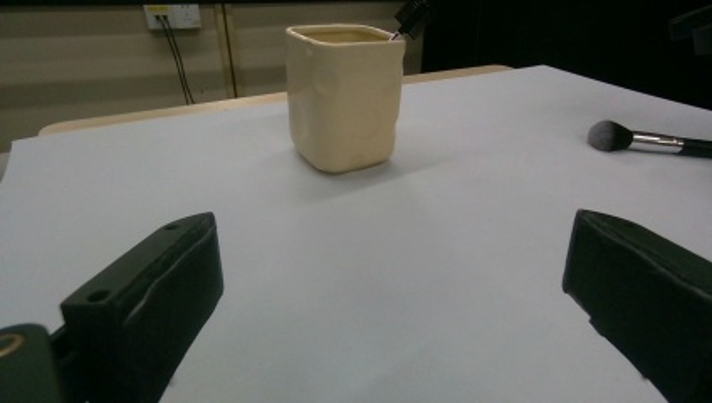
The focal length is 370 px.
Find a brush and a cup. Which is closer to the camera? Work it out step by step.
Brush: pixel (638, 138), depth ≈ 38.1 cm
Cup: pixel (341, 94), depth ≈ 27.6 cm
Compare the depths: 27.6 < 38.1
Closer to the camera: cup
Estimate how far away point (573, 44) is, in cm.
111.3
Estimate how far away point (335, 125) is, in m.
0.29
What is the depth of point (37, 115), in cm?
116.1
